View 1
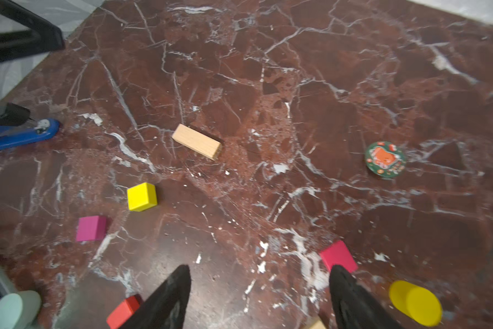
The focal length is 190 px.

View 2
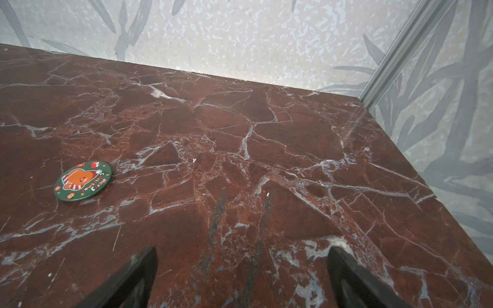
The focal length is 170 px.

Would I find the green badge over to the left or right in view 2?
left

